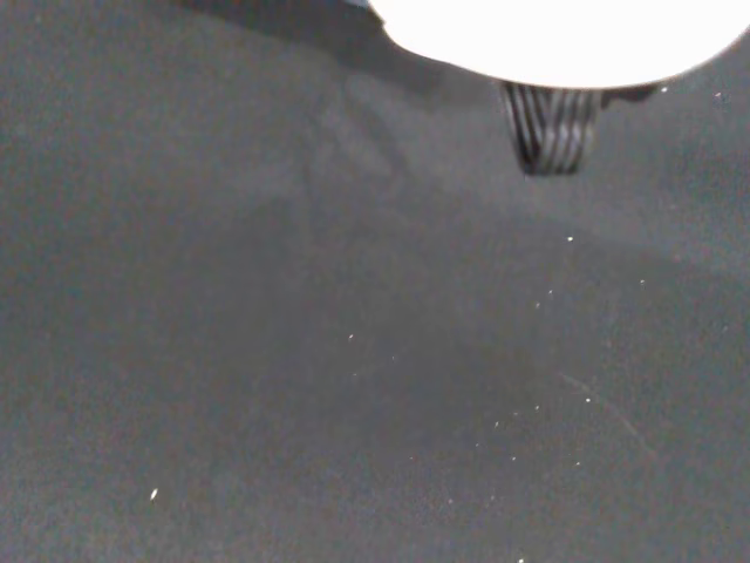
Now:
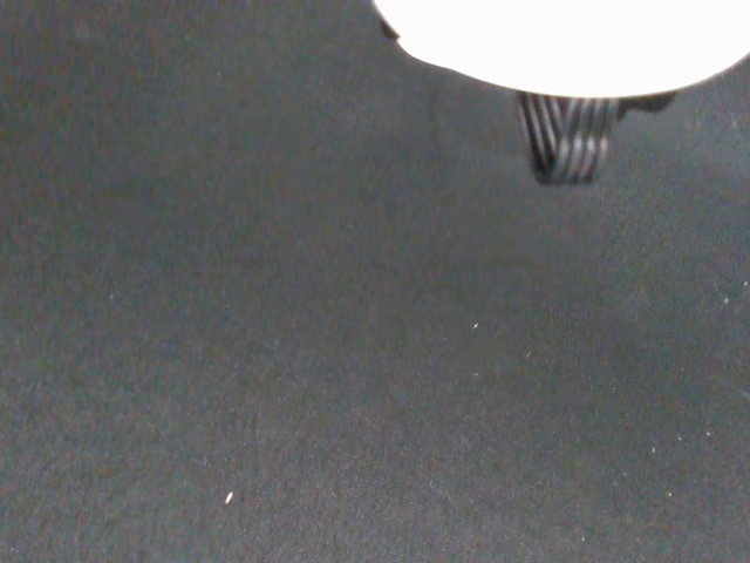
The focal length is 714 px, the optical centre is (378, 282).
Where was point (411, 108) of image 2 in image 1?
[288, 176]
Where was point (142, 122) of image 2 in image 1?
[72, 196]
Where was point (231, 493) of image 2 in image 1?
[156, 490]
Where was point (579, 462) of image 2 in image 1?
[441, 439]
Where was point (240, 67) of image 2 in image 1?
[152, 151]
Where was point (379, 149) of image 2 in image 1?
[265, 207]
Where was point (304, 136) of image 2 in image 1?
[205, 200]
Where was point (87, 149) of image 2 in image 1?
[26, 219]
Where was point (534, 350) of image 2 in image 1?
[398, 353]
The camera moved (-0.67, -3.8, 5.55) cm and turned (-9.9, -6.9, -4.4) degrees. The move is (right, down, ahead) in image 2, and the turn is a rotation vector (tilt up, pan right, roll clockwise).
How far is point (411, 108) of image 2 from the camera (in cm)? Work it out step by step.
In image 1: (288, 176)
Lens distortion: small
With the camera's turn undone = (288, 176) rotated by (9.9, 6.9, 4.4) degrees = (386, 43)
Parallax in y = 43 − 108 = -65 px
Pixels from centre = 43 − 282 = -239 px
Depth = (focal length × move down − pixels from centre × move ahead) ÷ parallax = (714 × (-3.8) − (-239) × 5.55) ÷ (-65) = (-2713.2 − (-1326.45)) ÷ (-65) = -1386.75 ÷ (-65) = 21.3 cm
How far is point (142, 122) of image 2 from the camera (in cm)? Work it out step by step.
In image 1: (72, 196)
Lens distortion: small
With the camera's turn undone = (72, 196) rotated by (9.9, 6.9, 4.4) degrees = (172, 53)
Parallax in y = 53 − 122 = -69 px
Pixels from centre = 53 − 282 = -229 px
Depth = (focal length × move down − pixels from centre × move ahead) ÷ parallax = (714 × (-3.8) − (-229) × 5.55) ÷ (-69) = (-2713.2 − (-1270.95)) ÷ (-69) = -1442.25 ÷ (-69) = 20.9 cm
